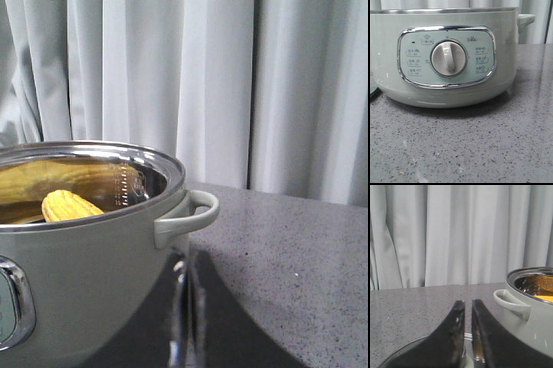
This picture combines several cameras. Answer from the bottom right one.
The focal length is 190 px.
How far off is the lid at 410,354 from whoever took this picture?
Answer:
0.061 meters
Find the depth of the surface at 445,240.
Answer:
0.673 meters
Length of the straight line joining the surface at 378,330 and the lid at 410,354?
Answer:
0.425 meters
